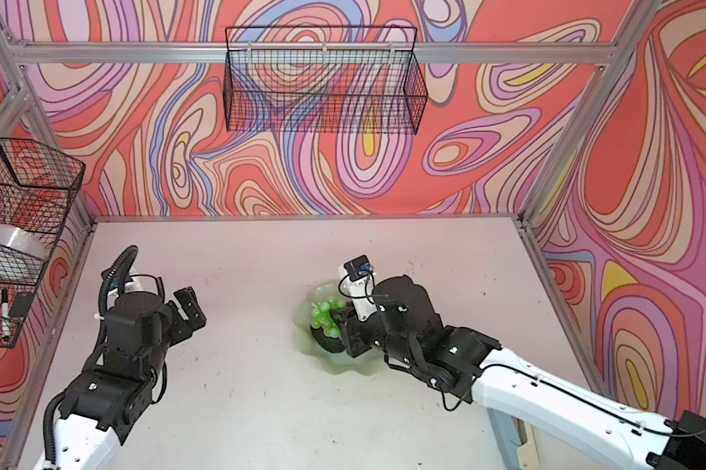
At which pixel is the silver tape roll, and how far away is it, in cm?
(26, 247), 74.7 cm
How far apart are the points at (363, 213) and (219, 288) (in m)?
0.459
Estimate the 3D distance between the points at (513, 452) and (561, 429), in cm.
39.7
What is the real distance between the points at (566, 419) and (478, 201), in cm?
88.8
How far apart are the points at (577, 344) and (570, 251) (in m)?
0.219
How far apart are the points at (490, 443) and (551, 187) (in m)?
0.688
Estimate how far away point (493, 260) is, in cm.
116.2
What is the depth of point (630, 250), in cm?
91.0
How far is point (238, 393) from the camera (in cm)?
92.1
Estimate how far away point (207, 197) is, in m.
1.227
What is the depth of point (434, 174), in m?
1.194
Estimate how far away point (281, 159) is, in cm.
115.1
